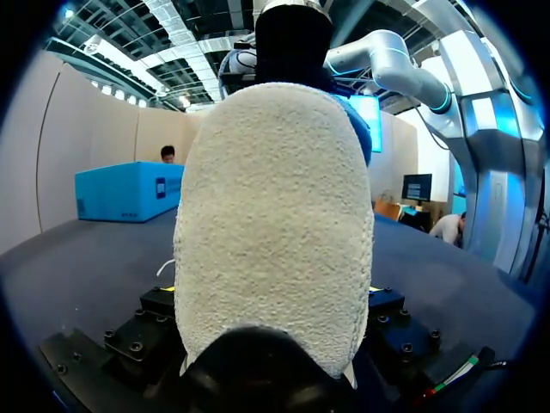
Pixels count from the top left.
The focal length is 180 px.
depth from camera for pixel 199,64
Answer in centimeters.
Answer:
Its depth is about 310.0 centimeters.
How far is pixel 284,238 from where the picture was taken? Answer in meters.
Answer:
Its depth is about 0.043 meters.
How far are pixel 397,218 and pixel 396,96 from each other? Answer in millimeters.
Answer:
3655 millimeters or so.
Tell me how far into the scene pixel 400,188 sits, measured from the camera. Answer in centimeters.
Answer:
I'd say 221.2 centimeters.
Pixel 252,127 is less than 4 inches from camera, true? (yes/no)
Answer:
yes
